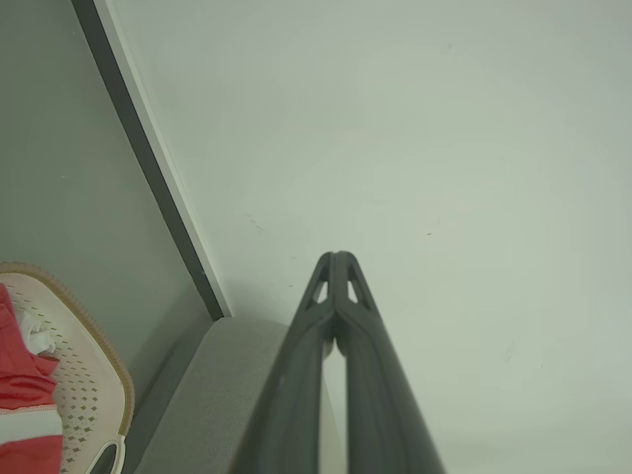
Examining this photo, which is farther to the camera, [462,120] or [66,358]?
[462,120]

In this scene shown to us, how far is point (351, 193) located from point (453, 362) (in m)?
0.53

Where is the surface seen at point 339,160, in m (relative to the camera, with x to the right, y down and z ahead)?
(0.047, -0.148, 0.635)

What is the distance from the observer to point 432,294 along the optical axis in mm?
731

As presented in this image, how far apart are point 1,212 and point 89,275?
0.18 meters

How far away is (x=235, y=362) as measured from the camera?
0.69m

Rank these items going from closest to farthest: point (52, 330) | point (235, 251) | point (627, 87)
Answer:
point (52, 330)
point (627, 87)
point (235, 251)

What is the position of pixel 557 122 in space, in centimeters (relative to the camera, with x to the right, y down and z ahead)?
(40.1, -19.2, 51.3)

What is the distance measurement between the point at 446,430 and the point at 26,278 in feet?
3.58

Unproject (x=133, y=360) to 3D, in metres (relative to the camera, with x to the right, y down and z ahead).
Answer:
(-0.377, 0.256, 0.670)

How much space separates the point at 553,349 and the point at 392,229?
1.659 ft

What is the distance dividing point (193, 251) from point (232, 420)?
0.40 meters

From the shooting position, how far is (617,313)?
644mm

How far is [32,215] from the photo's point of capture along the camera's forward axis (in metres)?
0.48

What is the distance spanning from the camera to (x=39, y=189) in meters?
0.49

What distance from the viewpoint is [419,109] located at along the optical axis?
0.56 meters

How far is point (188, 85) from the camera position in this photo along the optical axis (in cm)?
62.5

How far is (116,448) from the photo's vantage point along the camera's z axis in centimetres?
43.2

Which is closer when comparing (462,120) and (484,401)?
(462,120)

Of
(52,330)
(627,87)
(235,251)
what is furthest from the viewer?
(235,251)

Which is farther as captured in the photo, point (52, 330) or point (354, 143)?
point (354, 143)

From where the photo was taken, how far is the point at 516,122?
0.53 metres

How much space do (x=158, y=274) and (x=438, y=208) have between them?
639 mm
